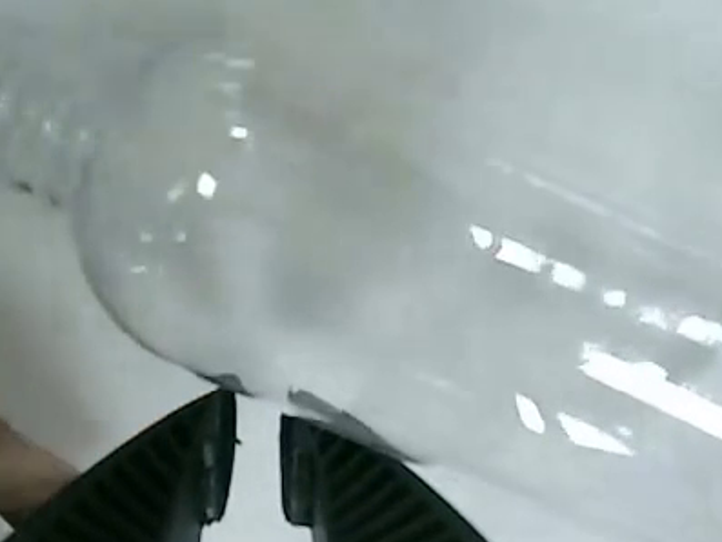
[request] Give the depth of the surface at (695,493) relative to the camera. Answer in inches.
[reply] about 6.1 inches
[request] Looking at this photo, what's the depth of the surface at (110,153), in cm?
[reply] about 13.2 centimetres
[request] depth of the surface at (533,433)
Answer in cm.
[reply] about 15.2 centimetres
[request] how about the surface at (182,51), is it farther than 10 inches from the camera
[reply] no
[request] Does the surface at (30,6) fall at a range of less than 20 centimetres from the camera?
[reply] yes
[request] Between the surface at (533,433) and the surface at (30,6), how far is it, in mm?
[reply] about 111 millimetres
